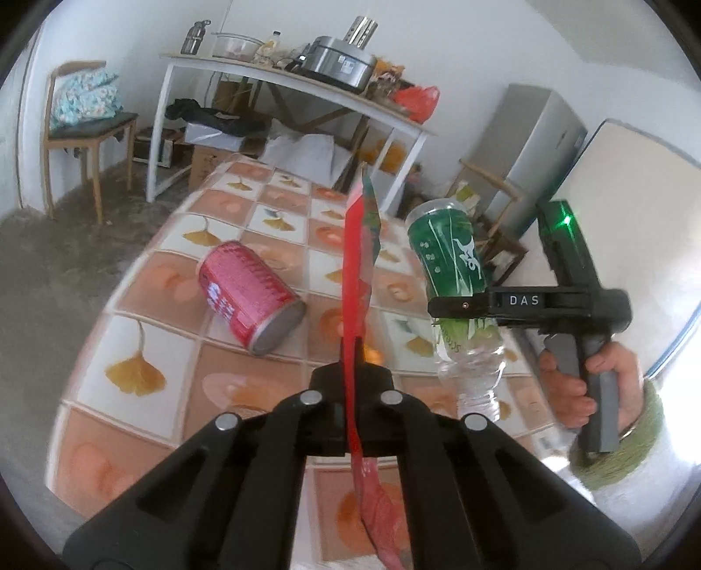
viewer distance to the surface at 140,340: 168 mm
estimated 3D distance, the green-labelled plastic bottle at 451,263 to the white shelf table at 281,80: 991 mm
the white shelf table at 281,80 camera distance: 784 mm
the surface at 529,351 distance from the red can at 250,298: 1874 mm
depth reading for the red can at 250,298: 195 mm
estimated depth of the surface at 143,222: 907 mm
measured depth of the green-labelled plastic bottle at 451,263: 207 mm
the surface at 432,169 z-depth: 2331 mm
